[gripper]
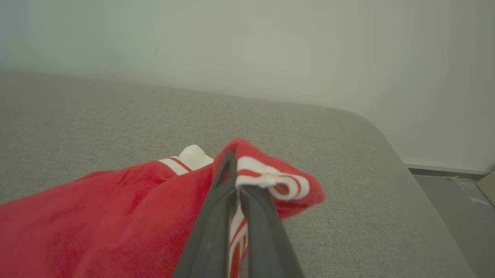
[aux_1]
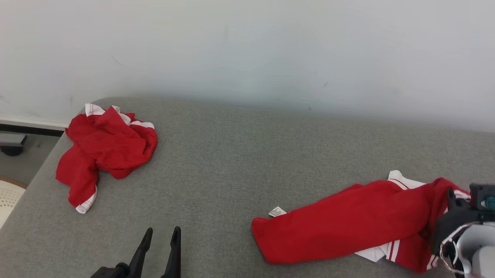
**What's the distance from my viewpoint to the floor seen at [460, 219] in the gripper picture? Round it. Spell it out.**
Sixty-six centimetres

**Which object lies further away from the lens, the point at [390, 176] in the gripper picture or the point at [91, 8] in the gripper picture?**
The point at [91, 8] in the gripper picture

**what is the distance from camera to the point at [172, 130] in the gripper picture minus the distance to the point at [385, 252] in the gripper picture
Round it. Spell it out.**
Seven centimetres

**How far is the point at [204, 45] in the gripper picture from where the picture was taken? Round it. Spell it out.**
Forty-six centimetres

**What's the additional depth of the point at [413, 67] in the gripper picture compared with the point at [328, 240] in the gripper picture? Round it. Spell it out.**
Thirty centimetres

